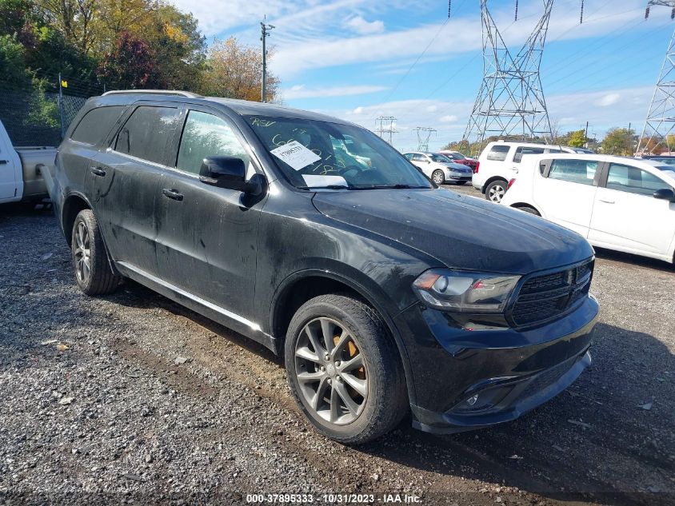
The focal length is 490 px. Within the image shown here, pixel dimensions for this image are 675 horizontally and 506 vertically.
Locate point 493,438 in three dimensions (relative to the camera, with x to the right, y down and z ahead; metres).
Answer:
(0.91, 1.09, 2.89)

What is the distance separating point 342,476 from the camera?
2478 millimetres

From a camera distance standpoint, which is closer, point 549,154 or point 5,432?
point 5,432

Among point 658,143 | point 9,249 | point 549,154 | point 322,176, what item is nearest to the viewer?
point 322,176

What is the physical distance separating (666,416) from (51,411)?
3822 millimetres

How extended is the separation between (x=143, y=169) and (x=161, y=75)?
28.4 meters

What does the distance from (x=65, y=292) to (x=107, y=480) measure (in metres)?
2.94

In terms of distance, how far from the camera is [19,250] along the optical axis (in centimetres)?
623

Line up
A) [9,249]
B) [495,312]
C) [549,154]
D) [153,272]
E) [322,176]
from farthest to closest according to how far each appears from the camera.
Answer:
1. [549,154]
2. [9,249]
3. [153,272]
4. [322,176]
5. [495,312]

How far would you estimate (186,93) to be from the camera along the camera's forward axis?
398 cm

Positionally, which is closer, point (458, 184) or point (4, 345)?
point (4, 345)

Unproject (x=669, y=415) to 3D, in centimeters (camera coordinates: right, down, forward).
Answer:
(218, 107, 324)

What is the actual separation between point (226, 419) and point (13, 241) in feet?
18.2

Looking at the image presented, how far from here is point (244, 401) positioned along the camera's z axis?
308 cm

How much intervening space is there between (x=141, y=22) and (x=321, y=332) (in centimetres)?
3778

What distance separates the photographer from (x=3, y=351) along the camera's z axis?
3.49 m

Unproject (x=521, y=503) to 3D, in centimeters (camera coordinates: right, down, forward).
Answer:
(89, 121, 238)

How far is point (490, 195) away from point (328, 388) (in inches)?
540

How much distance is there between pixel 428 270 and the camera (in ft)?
7.63

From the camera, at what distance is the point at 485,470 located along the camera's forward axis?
8.53ft

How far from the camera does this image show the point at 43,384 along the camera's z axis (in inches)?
122

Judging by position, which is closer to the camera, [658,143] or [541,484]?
[541,484]

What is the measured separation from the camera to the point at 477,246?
244 cm
